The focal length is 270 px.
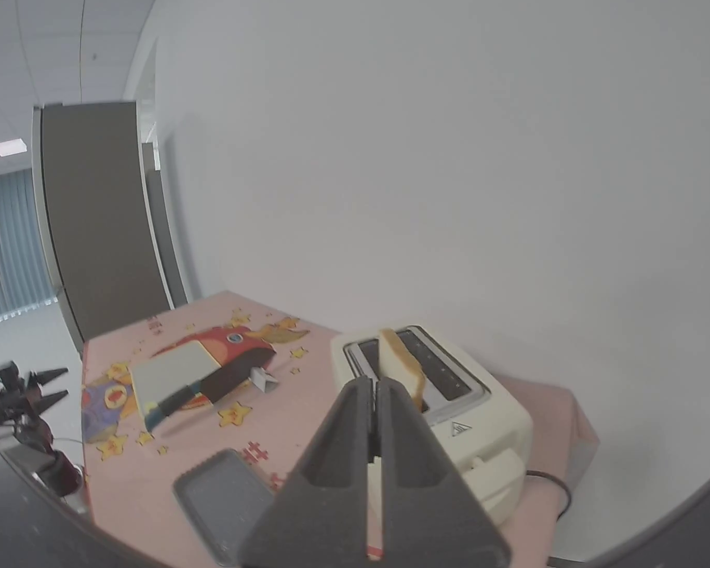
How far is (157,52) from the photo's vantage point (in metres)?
1.191

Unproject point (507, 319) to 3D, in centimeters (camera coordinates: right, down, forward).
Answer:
(24.3, 6.2, 39.6)

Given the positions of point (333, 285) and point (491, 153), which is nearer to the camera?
point (491, 153)

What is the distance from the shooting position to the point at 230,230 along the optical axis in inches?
36.64

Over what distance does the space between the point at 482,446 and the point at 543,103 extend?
1.285 feet

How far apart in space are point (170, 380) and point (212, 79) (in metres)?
0.993

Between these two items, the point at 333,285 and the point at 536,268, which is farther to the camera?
the point at 333,285

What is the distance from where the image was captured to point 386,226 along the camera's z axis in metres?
0.484

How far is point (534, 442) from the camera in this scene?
29.4 cm

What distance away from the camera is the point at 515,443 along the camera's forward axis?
17.4cm

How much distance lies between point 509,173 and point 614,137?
152mm

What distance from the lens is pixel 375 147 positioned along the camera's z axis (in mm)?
438

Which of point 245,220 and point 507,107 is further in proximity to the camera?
point 245,220

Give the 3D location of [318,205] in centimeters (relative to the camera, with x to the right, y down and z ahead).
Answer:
(-8.4, -17.3, 58.4)

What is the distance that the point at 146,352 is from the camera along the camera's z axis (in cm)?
65.6

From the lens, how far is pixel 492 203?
350mm

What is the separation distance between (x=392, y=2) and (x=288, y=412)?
28.72 inches

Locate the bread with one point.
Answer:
[401, 368]
